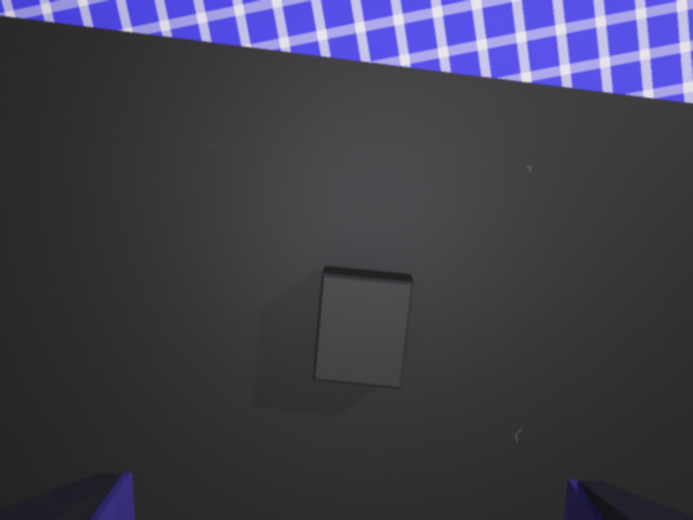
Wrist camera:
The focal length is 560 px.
fingertips to point <354, 68>, forward component along the approach axis only? In m, please.
0.092 m.
Determine the vertical component, in the gripper camera image, of point <354, 68>'s offset from the gripper's pointing line. In m, please.
0.094 m up.
In the end effector's frame, what displacement reaches point <663, 122>? In m, please.
0.101 m to the right; 0.077 m up; 0.089 m forward.
I want to touch point <619, 177>. How should I move, in my own frame? In m, please.
0.089 m to the right; 0.060 m up; 0.089 m forward.
